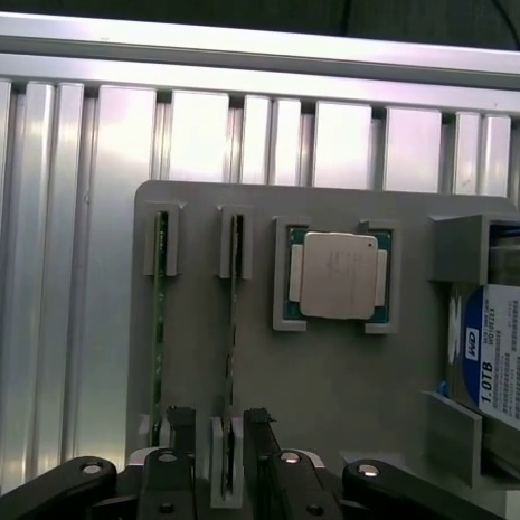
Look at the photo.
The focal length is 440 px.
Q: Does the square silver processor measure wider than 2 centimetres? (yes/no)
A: yes
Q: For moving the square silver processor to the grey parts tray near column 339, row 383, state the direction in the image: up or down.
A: down
